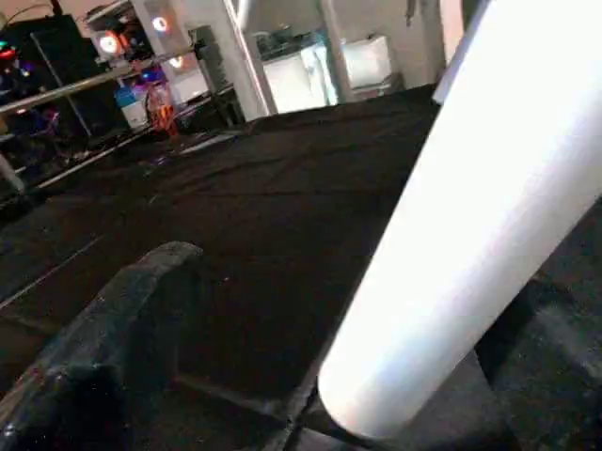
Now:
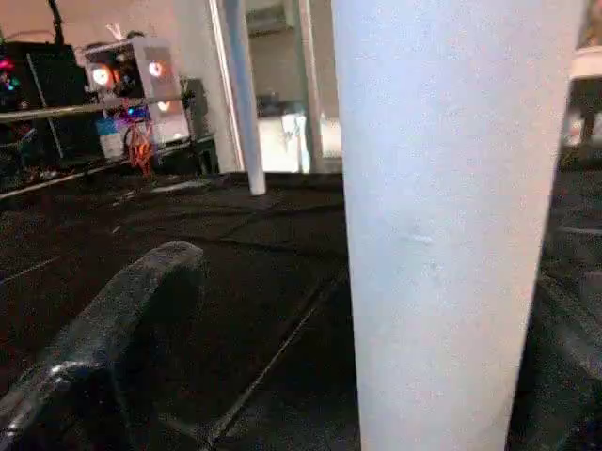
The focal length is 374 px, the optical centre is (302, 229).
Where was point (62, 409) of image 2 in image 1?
on the gripper
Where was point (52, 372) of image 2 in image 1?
on the gripper
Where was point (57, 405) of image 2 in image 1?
on the gripper
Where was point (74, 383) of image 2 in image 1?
on the gripper
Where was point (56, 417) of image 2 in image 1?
on the gripper
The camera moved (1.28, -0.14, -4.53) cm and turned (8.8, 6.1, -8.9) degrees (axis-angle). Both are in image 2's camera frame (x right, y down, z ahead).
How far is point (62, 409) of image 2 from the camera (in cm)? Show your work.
In image 1: it moves with the camera, so can't triangulate
Depth by eye ≈ 5.4 cm
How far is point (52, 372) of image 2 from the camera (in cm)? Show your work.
In image 1: it moves with the camera, so can't triangulate
Depth by eye ≈ 5.5 cm
